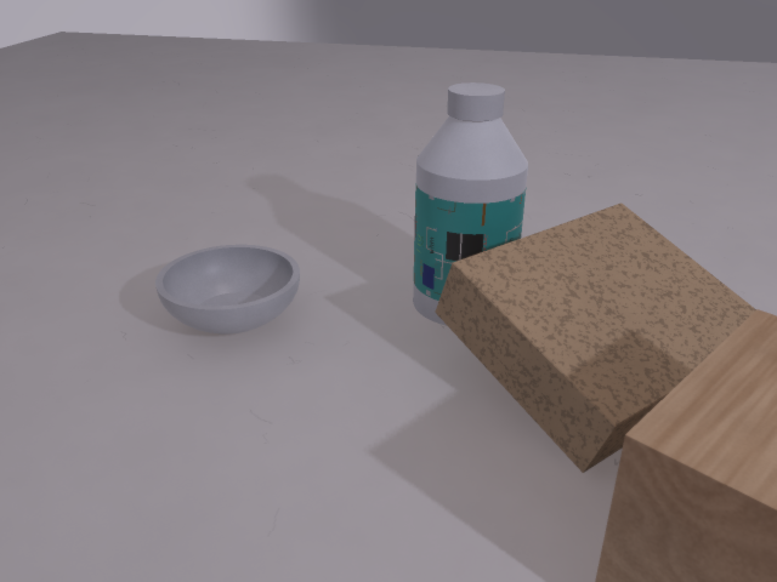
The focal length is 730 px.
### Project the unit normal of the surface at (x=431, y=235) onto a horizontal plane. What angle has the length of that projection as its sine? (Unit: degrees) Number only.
90

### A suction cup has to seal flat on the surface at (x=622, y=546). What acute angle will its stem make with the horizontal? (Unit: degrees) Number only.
0

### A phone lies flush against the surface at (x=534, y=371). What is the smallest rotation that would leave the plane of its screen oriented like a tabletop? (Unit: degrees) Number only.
90

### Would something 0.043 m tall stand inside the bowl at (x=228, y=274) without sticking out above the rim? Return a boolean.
False

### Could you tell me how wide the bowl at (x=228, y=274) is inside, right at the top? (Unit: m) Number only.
0.073

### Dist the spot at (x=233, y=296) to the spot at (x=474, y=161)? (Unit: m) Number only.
0.167

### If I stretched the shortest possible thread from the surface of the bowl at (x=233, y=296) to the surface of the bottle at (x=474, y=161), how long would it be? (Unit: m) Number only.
0.068

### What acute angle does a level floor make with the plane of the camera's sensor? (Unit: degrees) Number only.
61

